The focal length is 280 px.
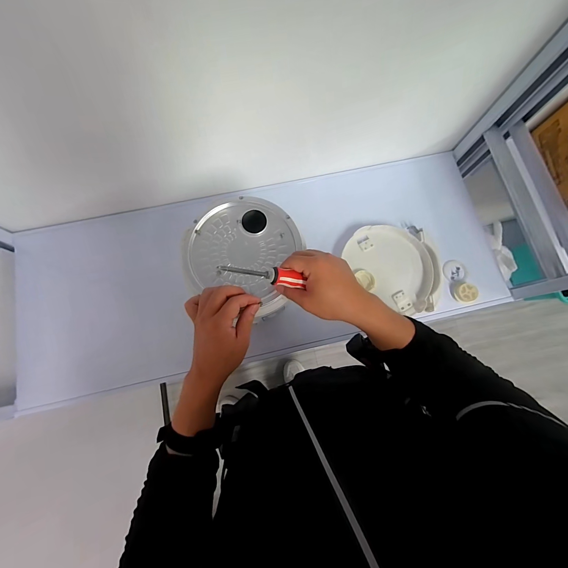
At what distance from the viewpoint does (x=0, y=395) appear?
1.917ft

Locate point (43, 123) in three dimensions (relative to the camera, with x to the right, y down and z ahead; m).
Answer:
(-0.485, -0.323, 0.559)

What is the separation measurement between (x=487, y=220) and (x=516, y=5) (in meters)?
1.112

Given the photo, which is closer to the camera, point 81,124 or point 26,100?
point 26,100

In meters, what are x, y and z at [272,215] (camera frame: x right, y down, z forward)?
(-0.019, -0.114, 0.461)

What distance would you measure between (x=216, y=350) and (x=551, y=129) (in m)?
0.946

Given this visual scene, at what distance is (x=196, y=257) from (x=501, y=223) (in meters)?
1.457

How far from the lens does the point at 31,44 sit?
490 millimetres

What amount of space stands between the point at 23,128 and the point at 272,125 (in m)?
0.524

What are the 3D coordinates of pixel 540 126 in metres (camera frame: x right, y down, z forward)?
(0.663, -0.407, 0.716)

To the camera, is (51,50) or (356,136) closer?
(51,50)

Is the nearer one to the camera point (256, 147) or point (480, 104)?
point (480, 104)

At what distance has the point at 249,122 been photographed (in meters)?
0.708

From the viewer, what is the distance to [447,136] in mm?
644

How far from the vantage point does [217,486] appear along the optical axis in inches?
15.83

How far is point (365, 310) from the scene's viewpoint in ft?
1.176

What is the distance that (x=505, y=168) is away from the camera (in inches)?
24.80

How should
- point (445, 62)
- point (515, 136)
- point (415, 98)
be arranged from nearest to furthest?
1. point (445, 62)
2. point (415, 98)
3. point (515, 136)

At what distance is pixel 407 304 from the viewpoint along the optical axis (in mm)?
621

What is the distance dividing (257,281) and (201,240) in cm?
11.4

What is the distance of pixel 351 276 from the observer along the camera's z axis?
14.74 inches

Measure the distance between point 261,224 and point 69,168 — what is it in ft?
1.677

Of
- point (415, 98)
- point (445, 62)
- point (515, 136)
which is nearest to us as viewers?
point (445, 62)
